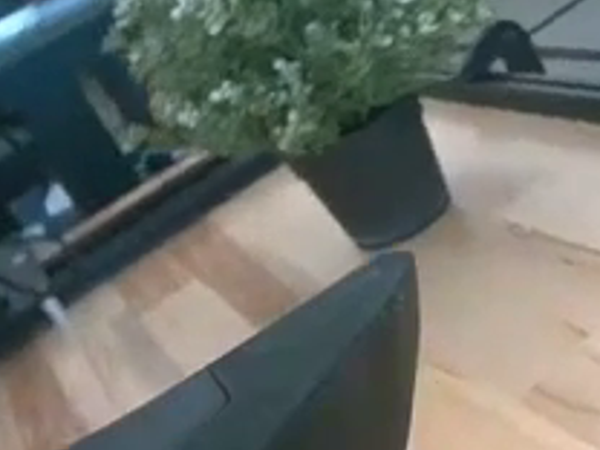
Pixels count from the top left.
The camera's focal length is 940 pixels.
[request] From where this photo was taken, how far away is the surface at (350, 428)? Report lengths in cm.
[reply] It's about 8.3 cm away.
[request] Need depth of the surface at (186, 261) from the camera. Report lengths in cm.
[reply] Approximately 71.0 cm.
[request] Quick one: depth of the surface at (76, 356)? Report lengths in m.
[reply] The surface at (76, 356) sits about 0.661 m away.
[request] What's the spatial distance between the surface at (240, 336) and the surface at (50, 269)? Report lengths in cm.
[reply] Straight line: 28.0 cm.
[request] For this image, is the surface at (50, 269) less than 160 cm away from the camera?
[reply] yes
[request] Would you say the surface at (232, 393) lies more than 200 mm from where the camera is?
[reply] no
